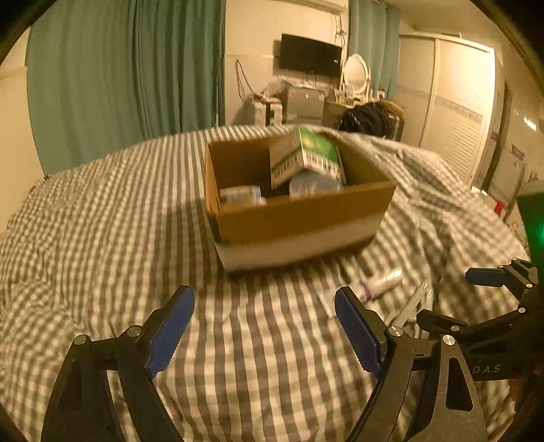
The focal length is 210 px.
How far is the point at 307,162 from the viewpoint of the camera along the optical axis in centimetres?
25.5

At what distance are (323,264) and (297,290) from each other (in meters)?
0.058

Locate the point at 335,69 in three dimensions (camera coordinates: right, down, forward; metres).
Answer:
(0.815, -1.870, 1.745)

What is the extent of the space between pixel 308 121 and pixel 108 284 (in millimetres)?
2089

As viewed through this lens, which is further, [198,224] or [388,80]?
[388,80]

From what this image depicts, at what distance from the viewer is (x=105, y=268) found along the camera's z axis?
0.769 feet

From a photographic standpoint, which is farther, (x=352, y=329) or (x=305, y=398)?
(x=305, y=398)

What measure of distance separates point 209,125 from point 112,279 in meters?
2.241

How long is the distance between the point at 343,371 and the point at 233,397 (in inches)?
4.18

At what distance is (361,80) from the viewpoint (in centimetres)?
183.6

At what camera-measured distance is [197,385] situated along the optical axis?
0.138 m

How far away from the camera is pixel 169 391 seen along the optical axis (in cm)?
13.2

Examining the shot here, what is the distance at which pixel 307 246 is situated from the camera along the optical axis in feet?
0.762

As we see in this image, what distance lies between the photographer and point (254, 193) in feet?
0.861

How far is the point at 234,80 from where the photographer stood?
1.717 meters

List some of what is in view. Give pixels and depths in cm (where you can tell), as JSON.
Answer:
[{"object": "grey-and-white checked bed cover", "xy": [101, 238], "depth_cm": 27.4}, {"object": "wardrobe", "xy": [452, 101]}, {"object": "green carton", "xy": [313, 153], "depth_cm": 26.7}, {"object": "white tube", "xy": [380, 284], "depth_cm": 21.9}, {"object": "wall television", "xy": [309, 54]}, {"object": "brown cardboard box", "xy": [306, 217], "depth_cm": 20.2}]

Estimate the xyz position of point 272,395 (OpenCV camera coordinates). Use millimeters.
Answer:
(7, 140, 141)

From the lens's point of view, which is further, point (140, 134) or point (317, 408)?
point (140, 134)
